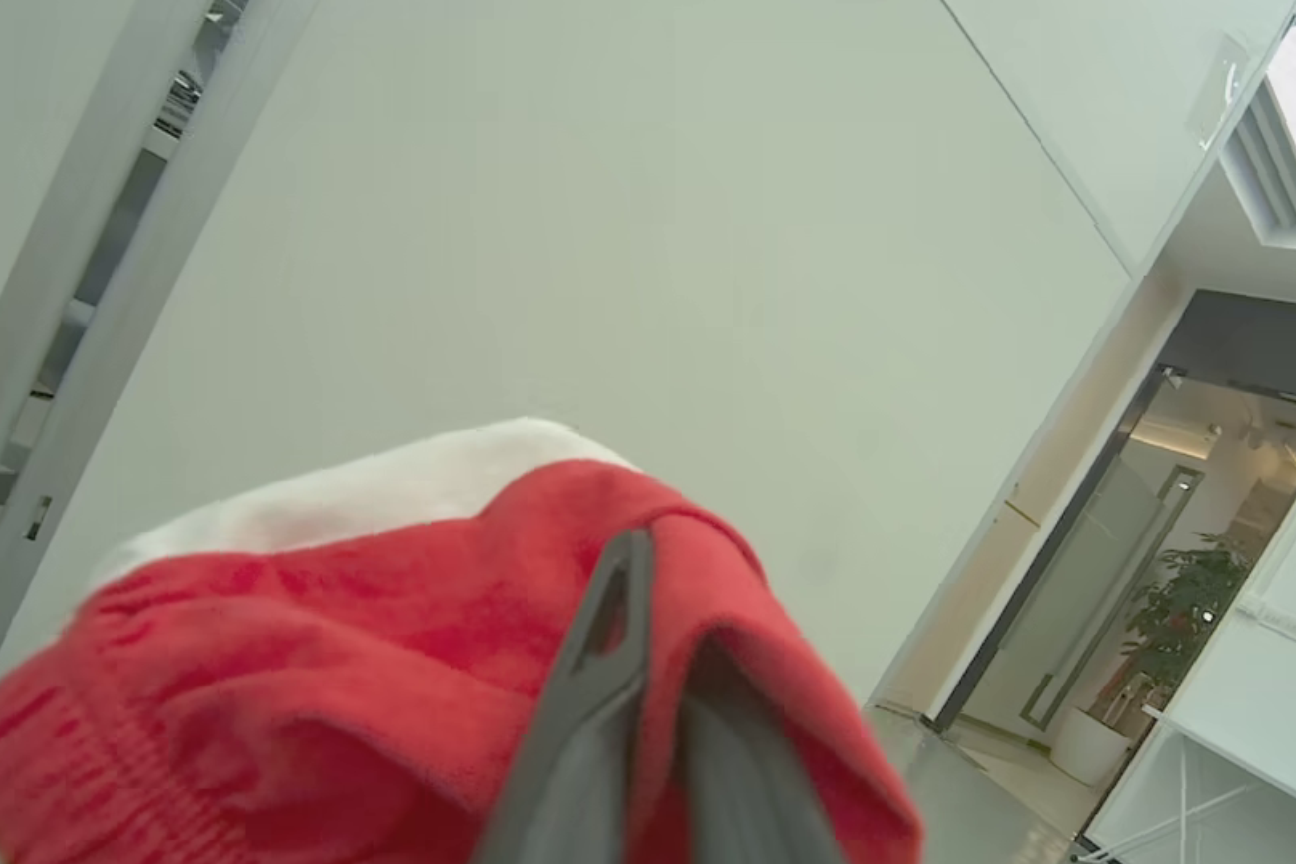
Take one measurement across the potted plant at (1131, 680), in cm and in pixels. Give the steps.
Actual span ≈ 137.9 cm
Opposite edges: (1073, 775), (1222, 535)
Span in pixels = √((1222 − 1073)² + (775 − 535)²) = 282 px
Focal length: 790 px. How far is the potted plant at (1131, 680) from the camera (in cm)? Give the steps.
Distance = focal length × actual span ÷ span in pixels = 790 × 137.9 ÷ 282 = 386.3 cm
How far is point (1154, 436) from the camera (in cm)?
355.2
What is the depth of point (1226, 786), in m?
2.694
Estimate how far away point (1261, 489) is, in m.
3.619
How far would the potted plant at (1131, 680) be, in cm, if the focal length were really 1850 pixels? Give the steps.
Distance = focal length × actual span ÷ span in pixels = 1850 × 137.9 ÷ 282 = 904.7 cm
